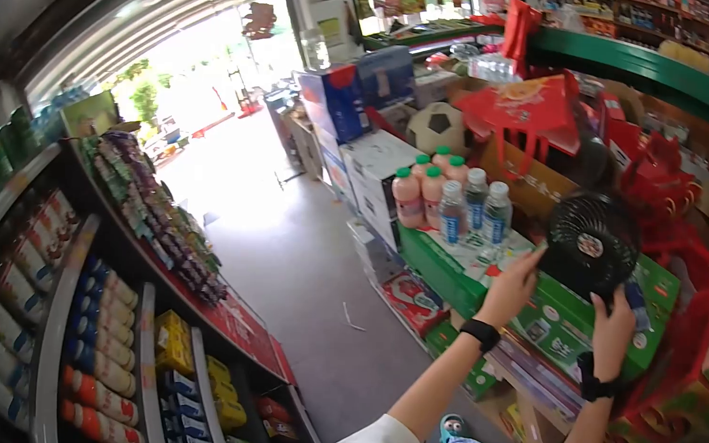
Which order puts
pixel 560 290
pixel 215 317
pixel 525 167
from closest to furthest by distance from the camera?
1. pixel 560 290
2. pixel 525 167
3. pixel 215 317

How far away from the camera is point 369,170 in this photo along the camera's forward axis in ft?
2.672

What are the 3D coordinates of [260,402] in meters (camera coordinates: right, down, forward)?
(-0.425, 0.784, 1.048)

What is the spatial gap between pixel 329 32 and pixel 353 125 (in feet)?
6.008

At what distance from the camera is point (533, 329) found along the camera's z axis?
0.427 m

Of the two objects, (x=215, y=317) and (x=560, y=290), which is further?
(x=215, y=317)

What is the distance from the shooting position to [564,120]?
0.578 meters

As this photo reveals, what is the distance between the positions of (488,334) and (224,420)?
0.867 metres

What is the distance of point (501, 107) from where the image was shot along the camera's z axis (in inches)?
29.24

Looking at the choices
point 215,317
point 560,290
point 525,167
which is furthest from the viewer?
point 215,317

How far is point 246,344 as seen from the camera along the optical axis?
1.108 m

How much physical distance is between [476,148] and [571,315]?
639 millimetres

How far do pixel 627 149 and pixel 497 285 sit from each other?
65.8 cm

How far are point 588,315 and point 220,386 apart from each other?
106.4 cm

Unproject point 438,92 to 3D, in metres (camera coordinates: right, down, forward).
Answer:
(0.374, -0.589, 1.203)

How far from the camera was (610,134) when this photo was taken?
0.585m

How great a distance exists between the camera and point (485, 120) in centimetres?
70.5

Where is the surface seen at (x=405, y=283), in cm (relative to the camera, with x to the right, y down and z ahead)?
(26.4, 32.8, 149.1)

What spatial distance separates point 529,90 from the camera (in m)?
0.736

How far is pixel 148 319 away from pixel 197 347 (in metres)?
0.220

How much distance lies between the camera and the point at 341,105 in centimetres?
84.7
